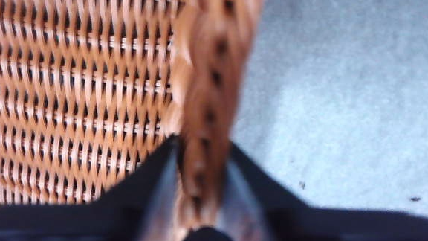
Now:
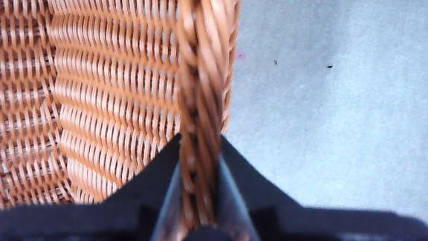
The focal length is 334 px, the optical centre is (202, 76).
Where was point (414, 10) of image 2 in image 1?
out of view
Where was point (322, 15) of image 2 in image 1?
[408, 99]
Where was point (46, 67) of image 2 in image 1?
out of view
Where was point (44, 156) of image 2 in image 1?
out of view
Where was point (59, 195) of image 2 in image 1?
out of view
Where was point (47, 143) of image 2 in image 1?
out of view
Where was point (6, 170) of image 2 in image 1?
out of view
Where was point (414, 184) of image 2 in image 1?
out of view
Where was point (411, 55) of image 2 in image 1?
out of view
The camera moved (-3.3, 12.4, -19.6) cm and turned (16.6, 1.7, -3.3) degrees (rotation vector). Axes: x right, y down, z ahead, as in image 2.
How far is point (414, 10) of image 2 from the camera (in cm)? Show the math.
Same point in image 1: out of view, so can't triangulate
Depth ~ 33.5 cm
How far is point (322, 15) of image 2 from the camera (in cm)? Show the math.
Same point in image 1: (408, 99)
Lens distortion: small
Without the rotation = (408, 99) rotated by (-16.6, -1.7, 3.3) degrees = (404, 212)
Disparity in y = 212 - 15 = 197 px
Pixels from centre = 212 - 76 = 136 px
Depth = (focal length * move down - pixels from centre * move ahead) / disparity = (334 * 12.4 - 136 * (-19.6)) / 197 = (4141.6 - (-2665.6)) / 197 = 6807.2 / 197 = 34.6 cm
